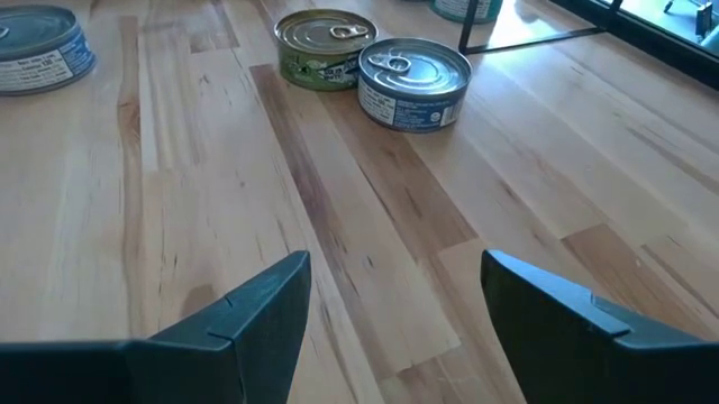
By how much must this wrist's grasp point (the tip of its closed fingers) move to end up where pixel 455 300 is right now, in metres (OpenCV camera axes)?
(0.034, 0.030, 0.076)

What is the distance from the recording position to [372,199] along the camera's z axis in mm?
227

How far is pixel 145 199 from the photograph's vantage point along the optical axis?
215 mm

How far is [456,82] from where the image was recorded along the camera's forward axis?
267 millimetres

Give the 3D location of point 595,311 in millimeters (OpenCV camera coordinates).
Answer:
(43, 20, 69)

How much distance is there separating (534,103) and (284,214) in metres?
0.233

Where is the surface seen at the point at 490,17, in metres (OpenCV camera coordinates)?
(0.140, -0.212, 0.415)

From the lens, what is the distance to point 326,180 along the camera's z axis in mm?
235

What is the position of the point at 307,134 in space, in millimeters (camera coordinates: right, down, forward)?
(-44, -50, 265)

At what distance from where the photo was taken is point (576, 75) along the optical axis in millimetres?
351

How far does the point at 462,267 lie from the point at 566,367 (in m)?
0.130

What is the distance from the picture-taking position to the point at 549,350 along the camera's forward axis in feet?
0.242

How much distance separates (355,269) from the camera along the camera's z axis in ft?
0.633

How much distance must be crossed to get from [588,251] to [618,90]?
213mm

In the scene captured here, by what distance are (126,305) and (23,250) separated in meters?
0.070

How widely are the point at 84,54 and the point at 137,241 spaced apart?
0.656 ft

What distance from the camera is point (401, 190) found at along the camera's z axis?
9.21 inches

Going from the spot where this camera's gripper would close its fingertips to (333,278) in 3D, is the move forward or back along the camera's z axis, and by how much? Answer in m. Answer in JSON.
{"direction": "forward", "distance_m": 0.079}

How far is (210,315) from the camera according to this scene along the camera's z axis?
0.219 ft

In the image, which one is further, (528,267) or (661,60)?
(661,60)

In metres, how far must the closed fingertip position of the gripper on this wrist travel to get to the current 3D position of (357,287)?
0.082

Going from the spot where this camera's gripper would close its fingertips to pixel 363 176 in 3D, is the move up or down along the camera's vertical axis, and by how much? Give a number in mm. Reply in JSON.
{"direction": "up", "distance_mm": 36}

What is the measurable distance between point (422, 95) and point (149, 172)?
18.6 cm

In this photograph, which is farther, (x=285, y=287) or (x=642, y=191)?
(x=642, y=191)

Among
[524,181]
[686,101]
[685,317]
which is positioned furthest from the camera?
[686,101]

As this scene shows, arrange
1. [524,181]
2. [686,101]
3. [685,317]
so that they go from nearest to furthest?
[685,317], [524,181], [686,101]

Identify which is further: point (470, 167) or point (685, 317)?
point (470, 167)
